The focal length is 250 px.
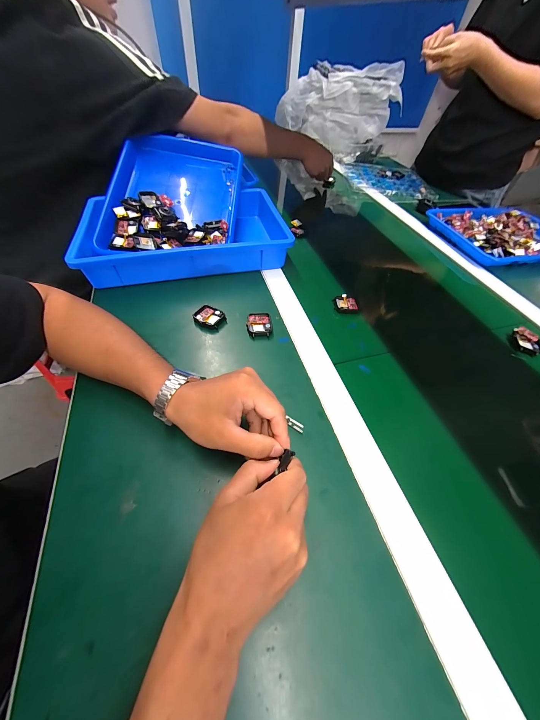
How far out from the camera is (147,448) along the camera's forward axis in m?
0.284

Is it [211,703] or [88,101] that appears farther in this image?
[88,101]

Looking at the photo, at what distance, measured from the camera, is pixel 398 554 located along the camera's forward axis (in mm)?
240

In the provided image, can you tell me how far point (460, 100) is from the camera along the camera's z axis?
2.292ft

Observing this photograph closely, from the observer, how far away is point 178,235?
46.2 cm

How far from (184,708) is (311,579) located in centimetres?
11.6

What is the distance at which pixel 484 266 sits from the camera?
0.536 m

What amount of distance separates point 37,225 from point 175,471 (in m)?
0.733

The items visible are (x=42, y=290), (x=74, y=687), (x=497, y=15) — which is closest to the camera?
(x=74, y=687)

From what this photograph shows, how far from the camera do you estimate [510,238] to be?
0.584 m

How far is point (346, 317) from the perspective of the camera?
43.6 cm

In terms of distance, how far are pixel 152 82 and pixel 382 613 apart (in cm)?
86.9

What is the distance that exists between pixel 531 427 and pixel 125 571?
0.882 meters

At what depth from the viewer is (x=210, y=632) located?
16.5 cm

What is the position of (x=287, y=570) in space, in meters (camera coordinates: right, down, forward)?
(0.012, 0.141, 0.178)

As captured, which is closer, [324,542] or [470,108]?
[324,542]

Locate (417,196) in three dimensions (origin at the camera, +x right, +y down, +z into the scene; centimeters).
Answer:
(43.7, -48.7, 73.5)

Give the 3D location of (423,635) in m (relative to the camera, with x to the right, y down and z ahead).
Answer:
(0.121, 0.218, 0.211)

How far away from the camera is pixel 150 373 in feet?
0.857

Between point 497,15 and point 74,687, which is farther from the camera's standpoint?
point 497,15

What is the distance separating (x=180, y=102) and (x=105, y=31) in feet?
0.504

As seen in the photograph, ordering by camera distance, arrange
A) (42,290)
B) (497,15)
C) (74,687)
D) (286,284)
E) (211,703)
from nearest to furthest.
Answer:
(211,703) < (74,687) < (42,290) < (286,284) < (497,15)

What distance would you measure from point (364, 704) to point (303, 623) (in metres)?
0.056
